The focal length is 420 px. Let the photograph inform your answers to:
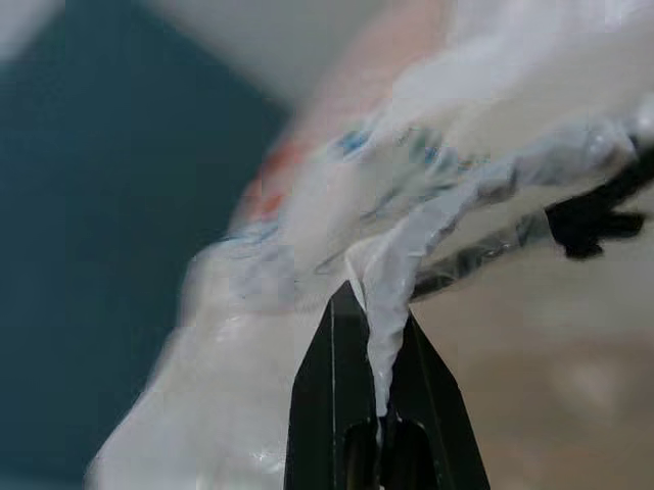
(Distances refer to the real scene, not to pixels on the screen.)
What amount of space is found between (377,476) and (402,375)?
0.02m

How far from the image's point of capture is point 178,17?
90.9cm

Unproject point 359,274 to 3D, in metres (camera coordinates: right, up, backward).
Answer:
(0.007, -0.007, -0.084)

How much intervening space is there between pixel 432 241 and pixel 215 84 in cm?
97.4

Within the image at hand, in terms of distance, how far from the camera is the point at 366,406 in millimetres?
67

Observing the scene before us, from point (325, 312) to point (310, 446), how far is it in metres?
0.03

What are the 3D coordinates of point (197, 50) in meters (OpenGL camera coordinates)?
(-0.292, 0.434, -0.926)

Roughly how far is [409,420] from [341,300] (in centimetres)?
2.6

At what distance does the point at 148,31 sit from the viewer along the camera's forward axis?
87.7 cm

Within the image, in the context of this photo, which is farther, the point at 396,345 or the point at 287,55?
the point at 287,55

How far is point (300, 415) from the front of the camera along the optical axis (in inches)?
2.54

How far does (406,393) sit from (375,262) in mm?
24

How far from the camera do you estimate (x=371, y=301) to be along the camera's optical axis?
82 mm

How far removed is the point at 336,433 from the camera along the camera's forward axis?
6.3 cm

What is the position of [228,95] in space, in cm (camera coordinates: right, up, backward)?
(-22.8, 34.0, -95.2)

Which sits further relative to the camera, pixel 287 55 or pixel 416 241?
pixel 287 55

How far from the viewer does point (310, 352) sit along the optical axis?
0.244 feet

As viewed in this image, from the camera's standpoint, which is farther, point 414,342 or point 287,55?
point 287,55

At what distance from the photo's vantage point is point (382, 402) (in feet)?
0.22

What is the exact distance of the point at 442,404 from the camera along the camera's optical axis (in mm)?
67
